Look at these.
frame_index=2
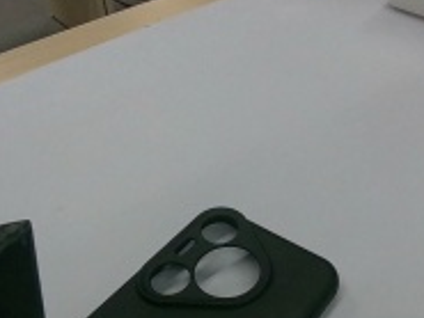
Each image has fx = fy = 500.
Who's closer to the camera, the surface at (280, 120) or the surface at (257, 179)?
the surface at (257, 179)
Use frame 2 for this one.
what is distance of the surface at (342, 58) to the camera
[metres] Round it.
0.38 m
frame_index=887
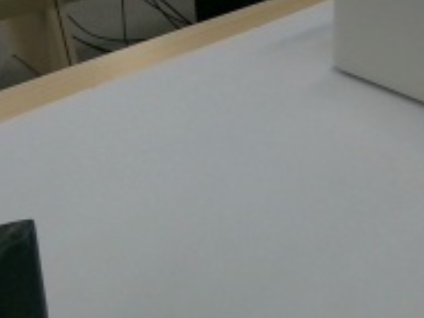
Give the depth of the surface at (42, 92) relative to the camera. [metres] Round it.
0.47 m
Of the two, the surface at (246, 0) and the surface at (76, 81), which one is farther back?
the surface at (246, 0)
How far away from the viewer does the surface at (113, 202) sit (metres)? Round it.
0.31 m
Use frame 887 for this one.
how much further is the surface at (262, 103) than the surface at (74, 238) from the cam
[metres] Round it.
0.12 m
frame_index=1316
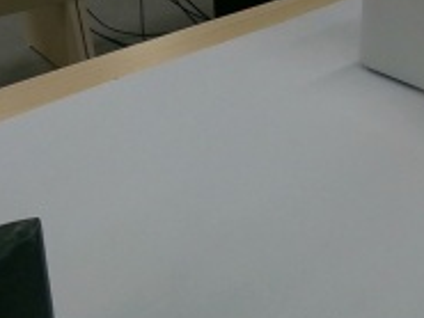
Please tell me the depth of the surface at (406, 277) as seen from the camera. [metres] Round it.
0.24 m
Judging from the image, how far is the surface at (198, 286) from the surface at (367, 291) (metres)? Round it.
0.08 m
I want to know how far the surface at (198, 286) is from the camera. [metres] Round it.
0.24 m
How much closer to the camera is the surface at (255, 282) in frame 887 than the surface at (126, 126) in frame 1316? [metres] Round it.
0.12 m
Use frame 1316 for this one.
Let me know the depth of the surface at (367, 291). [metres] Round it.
0.24 m
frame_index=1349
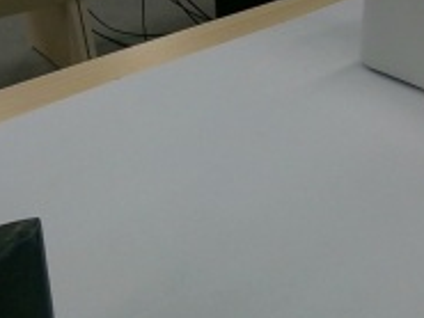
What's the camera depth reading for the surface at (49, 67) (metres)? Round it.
2.02 m
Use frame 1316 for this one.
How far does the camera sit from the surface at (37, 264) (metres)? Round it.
0.09 m
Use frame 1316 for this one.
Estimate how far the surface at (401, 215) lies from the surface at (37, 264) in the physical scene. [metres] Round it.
0.24 m
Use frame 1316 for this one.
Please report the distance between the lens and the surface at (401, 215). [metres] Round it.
0.28 m
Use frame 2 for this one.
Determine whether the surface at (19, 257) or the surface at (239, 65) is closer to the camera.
the surface at (19, 257)
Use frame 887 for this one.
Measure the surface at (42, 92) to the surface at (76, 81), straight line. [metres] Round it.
0.04 m
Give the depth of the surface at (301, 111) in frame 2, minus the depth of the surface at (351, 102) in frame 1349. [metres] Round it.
-0.07 m
